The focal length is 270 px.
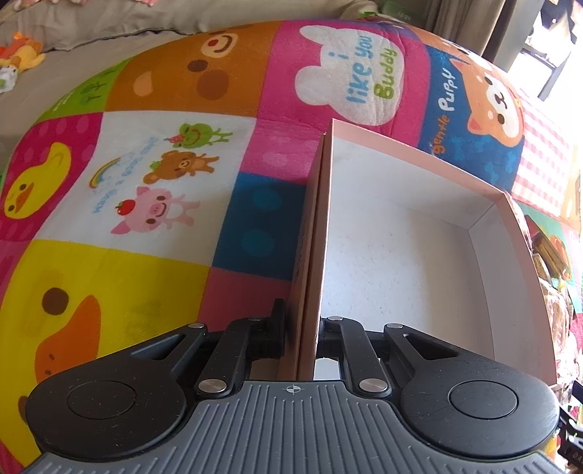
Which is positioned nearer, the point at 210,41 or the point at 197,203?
the point at 197,203

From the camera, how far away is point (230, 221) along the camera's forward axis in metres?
0.201

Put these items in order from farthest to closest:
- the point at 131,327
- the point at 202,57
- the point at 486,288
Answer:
the point at 202,57, the point at 486,288, the point at 131,327

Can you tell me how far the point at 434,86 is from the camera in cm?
27.5

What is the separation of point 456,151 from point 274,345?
0.347 metres

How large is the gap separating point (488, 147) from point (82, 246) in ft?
1.588

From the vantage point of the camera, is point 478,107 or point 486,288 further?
point 478,107

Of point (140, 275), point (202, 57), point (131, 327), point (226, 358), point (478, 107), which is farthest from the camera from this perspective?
point (478, 107)

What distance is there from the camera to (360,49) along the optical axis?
26.3cm

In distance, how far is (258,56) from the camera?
25.6 cm

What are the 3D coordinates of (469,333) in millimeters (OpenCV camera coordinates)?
(142, 74, 178)

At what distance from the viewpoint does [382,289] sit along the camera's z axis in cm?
18.8

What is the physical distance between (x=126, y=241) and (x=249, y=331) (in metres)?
0.140

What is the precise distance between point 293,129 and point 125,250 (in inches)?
8.29

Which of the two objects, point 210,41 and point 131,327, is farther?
point 210,41

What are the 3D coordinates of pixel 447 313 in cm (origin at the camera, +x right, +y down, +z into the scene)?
(12.2, 5.7, 18.6)

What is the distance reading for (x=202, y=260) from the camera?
17.8 centimetres

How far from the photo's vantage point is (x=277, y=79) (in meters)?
0.266

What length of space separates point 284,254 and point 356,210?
71 mm

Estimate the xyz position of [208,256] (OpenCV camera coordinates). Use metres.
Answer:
(-0.058, 0.010, 0.180)

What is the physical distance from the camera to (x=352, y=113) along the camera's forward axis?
0.937 ft

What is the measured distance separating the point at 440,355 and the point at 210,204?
18.7cm

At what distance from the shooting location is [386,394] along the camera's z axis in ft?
0.185
